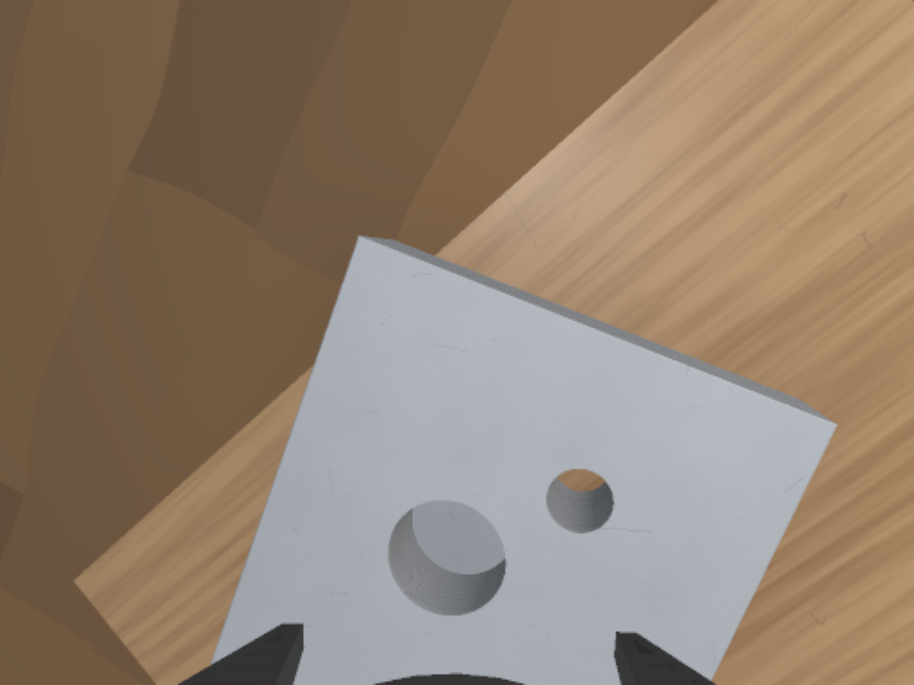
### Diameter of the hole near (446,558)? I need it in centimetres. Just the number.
3

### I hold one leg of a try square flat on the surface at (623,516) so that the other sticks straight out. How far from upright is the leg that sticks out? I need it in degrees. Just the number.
1

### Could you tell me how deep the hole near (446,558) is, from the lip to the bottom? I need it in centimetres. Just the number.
3

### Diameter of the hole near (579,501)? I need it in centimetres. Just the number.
2

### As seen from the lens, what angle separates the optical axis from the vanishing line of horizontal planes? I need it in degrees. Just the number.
77

